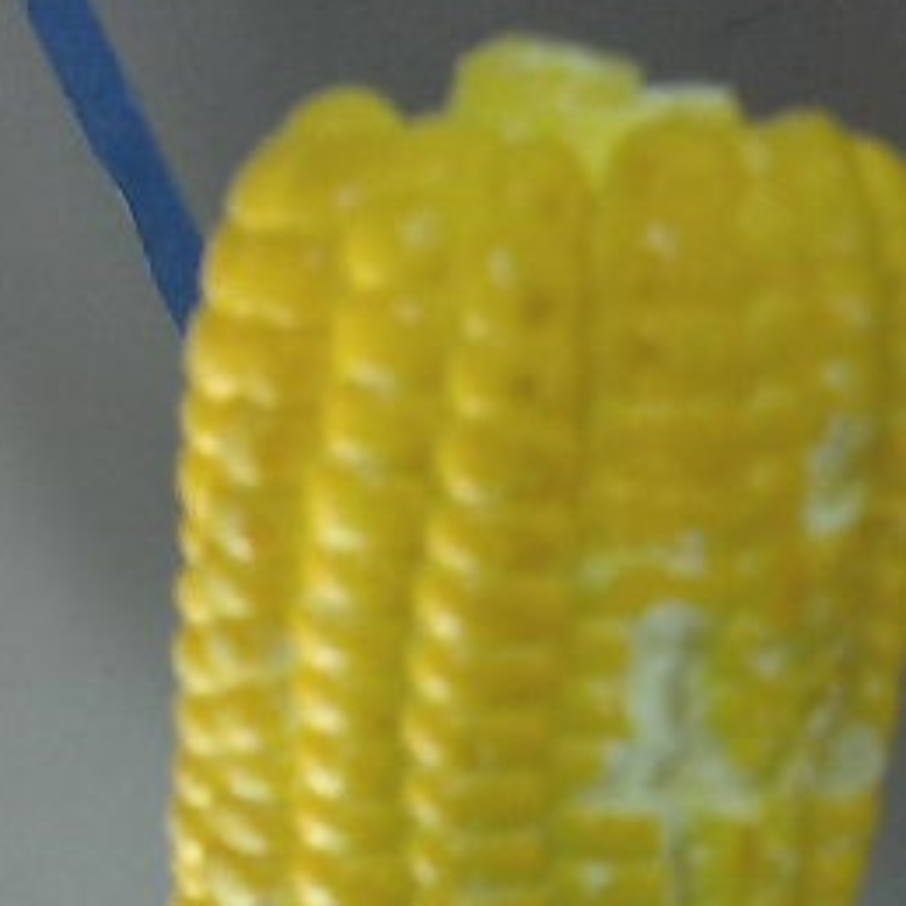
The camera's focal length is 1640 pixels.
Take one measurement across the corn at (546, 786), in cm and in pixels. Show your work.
Physical size ≈ 6.1 cm
Endpoints: (177, 765), (875, 805)
Apparent size = sqrt((875 - 177)^2 + (805 - 765)^2) = 699 px
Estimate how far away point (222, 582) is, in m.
0.14
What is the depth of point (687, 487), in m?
0.13
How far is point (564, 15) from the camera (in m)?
0.26
